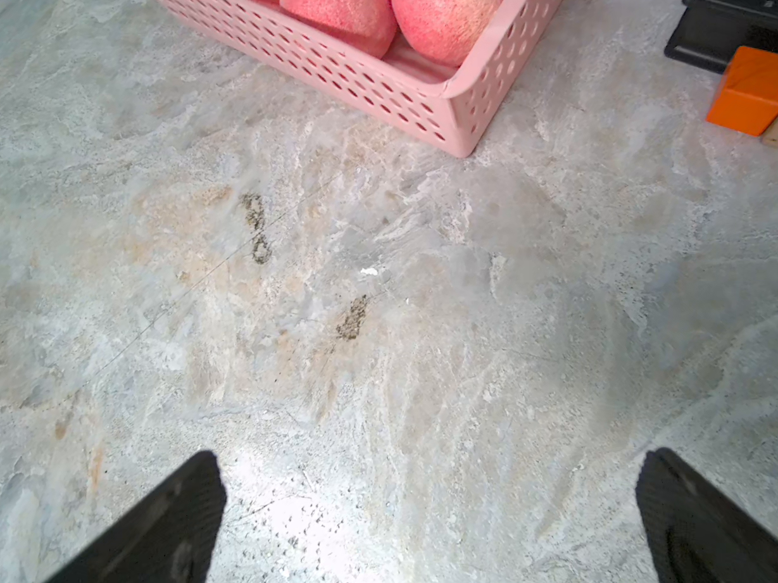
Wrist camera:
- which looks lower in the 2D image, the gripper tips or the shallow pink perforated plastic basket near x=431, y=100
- The gripper tips are lower in the 2D image.
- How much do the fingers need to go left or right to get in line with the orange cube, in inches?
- For the orange cube: 6.9 inches to the right.
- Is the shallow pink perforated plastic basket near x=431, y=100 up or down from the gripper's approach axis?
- The gripper should go up.
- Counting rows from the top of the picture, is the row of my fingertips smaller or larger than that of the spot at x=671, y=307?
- The row number is larger for the fingertips.
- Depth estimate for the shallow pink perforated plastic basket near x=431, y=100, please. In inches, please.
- I'd estimate 8.7 inches.
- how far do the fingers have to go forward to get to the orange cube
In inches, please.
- 6.8 inches along the approach axis.
